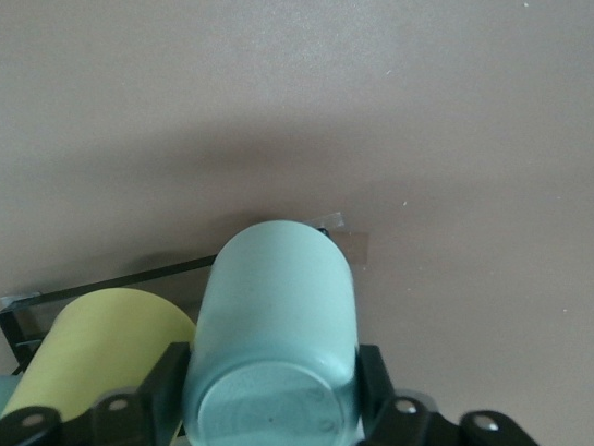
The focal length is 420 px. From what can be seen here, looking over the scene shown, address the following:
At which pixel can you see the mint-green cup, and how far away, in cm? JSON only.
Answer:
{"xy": [275, 341], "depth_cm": 12.6}

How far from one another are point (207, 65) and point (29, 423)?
0.198 metres

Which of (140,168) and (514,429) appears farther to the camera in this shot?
(140,168)

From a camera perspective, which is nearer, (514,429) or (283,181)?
(514,429)

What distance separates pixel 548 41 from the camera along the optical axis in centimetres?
24.7

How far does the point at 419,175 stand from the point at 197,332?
0.587 ft

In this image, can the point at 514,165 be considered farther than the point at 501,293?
No

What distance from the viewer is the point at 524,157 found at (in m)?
0.269

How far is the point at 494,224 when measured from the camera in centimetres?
28.2

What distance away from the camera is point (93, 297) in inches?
8.13

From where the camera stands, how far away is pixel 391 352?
12.20 inches

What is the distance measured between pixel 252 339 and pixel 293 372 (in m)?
0.015

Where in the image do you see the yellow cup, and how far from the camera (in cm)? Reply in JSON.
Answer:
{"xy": [105, 352], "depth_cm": 17.7}

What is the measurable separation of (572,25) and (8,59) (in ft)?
1.088

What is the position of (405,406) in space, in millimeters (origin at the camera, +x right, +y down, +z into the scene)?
(29, 49, 113)

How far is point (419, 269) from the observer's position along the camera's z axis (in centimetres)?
29.0

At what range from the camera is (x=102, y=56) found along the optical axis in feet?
0.788

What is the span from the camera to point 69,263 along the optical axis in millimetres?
279

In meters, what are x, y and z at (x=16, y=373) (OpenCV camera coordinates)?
(-0.192, 0.103, 0.293)
